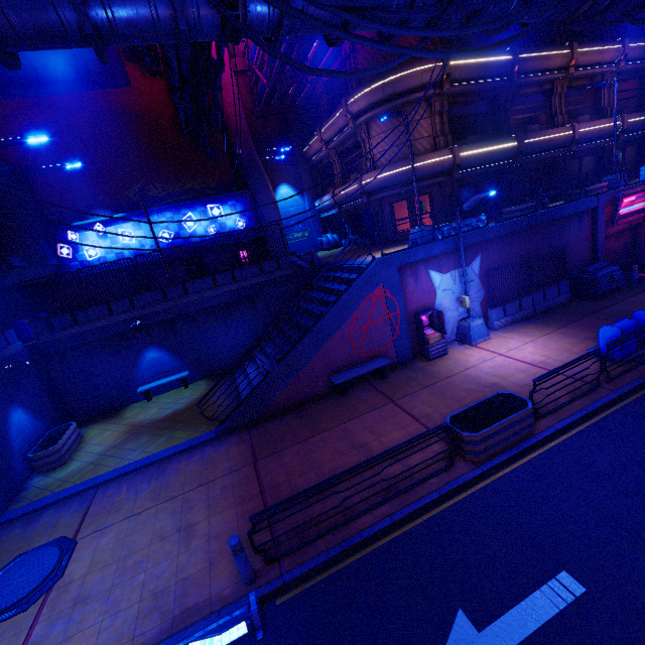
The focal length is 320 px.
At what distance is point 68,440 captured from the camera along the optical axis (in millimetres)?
12883

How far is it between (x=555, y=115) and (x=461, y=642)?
2915cm

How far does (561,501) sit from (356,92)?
2178 centimetres

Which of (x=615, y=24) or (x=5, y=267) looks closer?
(x=615, y=24)

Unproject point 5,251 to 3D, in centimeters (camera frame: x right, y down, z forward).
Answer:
(-1417, -318, 1442)

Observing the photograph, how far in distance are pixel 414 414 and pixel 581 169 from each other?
25971mm

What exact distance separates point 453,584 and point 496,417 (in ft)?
12.7

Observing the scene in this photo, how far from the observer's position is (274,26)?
21.7ft

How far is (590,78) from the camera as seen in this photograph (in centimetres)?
2288

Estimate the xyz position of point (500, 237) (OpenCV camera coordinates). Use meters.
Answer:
(8.23, -3.94, 14.93)

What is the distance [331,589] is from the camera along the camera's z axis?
6125 millimetres

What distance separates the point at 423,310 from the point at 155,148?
19851 millimetres

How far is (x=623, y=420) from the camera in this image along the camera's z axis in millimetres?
8359

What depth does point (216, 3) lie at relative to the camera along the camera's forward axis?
5.52 meters

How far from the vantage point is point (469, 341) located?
14.1 m

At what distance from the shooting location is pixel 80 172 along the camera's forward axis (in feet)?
64.8

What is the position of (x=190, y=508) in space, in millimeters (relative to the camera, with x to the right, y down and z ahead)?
(-3552, 5022, 8711)

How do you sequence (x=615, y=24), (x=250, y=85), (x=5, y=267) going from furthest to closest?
(x=250, y=85), (x=5, y=267), (x=615, y=24)

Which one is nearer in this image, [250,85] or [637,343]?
[637,343]

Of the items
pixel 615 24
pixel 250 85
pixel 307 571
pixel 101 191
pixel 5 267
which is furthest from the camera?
pixel 250 85

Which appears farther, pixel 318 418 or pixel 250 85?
pixel 250 85

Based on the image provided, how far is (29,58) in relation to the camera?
18250mm

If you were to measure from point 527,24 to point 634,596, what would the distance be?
45.6ft
